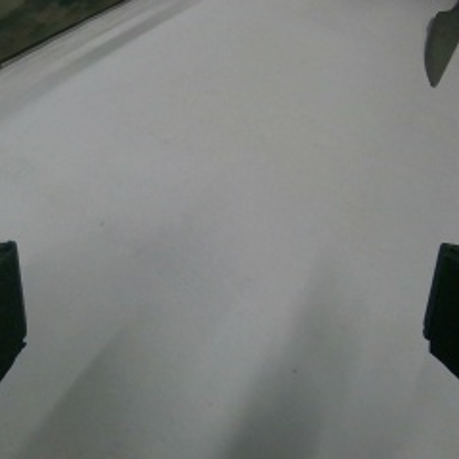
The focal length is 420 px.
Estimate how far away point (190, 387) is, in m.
0.121
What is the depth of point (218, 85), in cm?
21.3
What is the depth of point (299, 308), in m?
0.140
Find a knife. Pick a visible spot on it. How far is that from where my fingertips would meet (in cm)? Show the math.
Where the fingertips would meet: pixel (222, 256), depth ≈ 11.4 cm
Knife: pixel (448, 23), depth ≈ 28.8 cm
Forward = object depth - fingertip depth = 28.8 - 11.4 = 17.4 cm
Right of the fingertips ≈ 17.3 cm
Down from the fingertips ≈ -15.1 cm
Straight-line distance = √(forward² + right² + down²) = √(17.4² + 17.3² + (-15.1)²) = 28.8 cm
